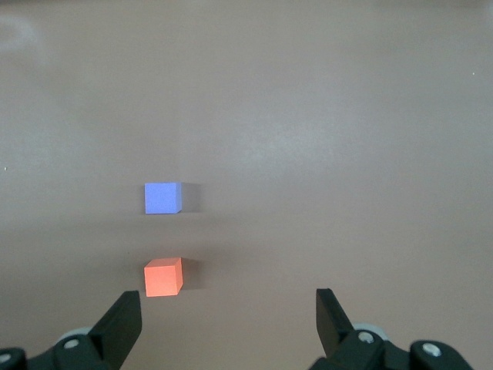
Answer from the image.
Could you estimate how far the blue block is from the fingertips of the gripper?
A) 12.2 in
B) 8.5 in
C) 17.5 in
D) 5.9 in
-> C)
